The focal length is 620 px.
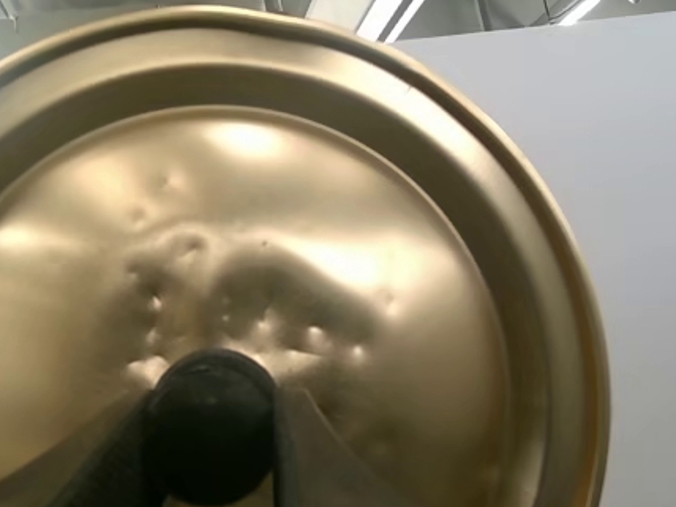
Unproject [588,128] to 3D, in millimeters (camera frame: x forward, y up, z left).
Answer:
(496, 97, -193)

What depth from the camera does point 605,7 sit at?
362.0cm

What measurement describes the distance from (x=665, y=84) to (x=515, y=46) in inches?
5.18

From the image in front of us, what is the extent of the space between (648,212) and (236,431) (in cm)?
46.8

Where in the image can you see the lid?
(242,201)

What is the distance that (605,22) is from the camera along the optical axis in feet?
1.70

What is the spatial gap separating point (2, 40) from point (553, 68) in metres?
2.70

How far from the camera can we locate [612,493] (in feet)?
1.53

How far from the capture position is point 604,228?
1.599 ft

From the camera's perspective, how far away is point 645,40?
0.52m

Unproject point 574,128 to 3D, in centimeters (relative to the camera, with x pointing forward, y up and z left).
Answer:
(49.2, 9.7, -18.1)

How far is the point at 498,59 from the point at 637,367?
0.26 m

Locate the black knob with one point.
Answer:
[212, 397]

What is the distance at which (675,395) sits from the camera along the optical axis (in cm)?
48.6

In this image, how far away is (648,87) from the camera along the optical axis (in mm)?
515

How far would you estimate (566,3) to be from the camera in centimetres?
375.2
